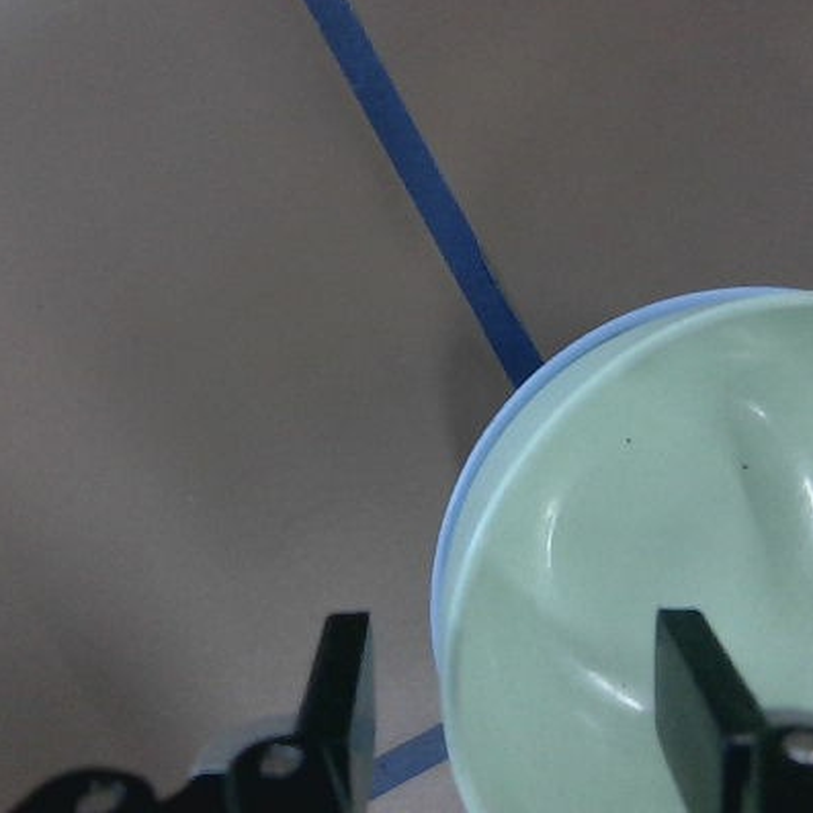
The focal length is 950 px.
From the fingertips, the distance to the green bowl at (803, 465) comes to 11 cm.
